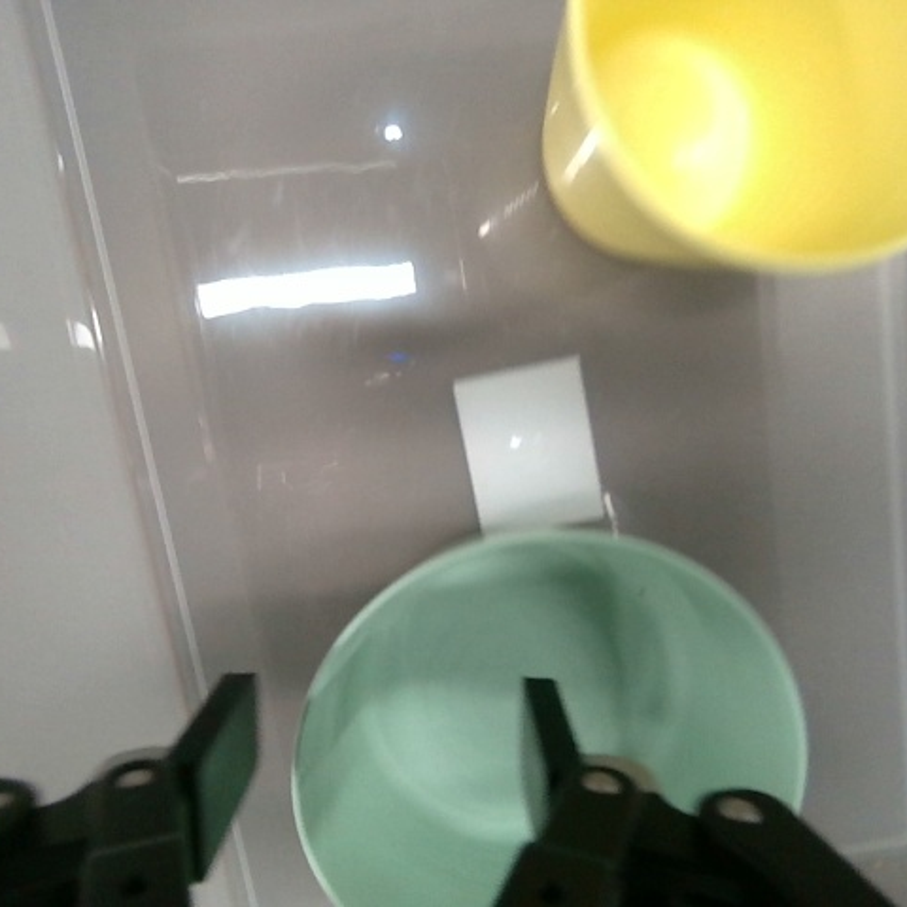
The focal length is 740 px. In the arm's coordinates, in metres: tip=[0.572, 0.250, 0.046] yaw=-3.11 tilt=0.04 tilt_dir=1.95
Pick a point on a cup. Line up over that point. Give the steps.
Cup: at (771, 112)
Where the gripper would land: (397, 653)
Offset right in the picture ~ 0.097 m
Offset up in the picture ~ 0.144 m
Picture right, in the arm's axes = (cos(yaw), sin(yaw)) = (cos(-3.11), sin(-3.11)) = (-1.000, -0.032)
Picture up, in the arm's axes = (-sin(yaw), cos(yaw)) = (0.032, -1.000)
Move = offset right * picture right + offset up * picture up = 0.097 * (-1.000, -0.032) + 0.144 * (0.032, -1.000) = (-0.092, -0.147) m
Goal = tip + move = (0.572, 0.250) + (-0.092, -0.147) = (0.480, 0.103) m
Distance to move = sqrt((-0.092)**2 + (-0.147)**2) = 0.173 m
Lined up before the move (within 0.02 m)? 0.173 >= 0.02, so no
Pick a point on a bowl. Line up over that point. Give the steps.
Bowl: at (656, 700)
Where the gripper would land: (397, 653)
Offset right in the picture ~ 0.075 m
Offset up in the picture ~ -0.014 m
Picture right, in the arm's axes = (cos(yaw), sin(yaw)) = (cos(-3.11), sin(-3.11)) = (-1.000, -0.032)
Picture up, in the arm's axes = (-sin(yaw), cos(yaw)) = (0.032, -1.000)
Move = offset right * picture right + offset up * picture up = 0.075 * (-1.000, -0.032) + (-0.014) * (0.032, -1.000) = (-0.075, 0.012) m
Goal = tip + move = (0.572, 0.250) + (-0.075, 0.012) = (0.497, 0.262) m
Distance to move = sqrt((-0.075)**2 + 0.012**2) = 0.076 m
Lined up before the move (within 0.02 m)? 0.076 >= 0.02, so no
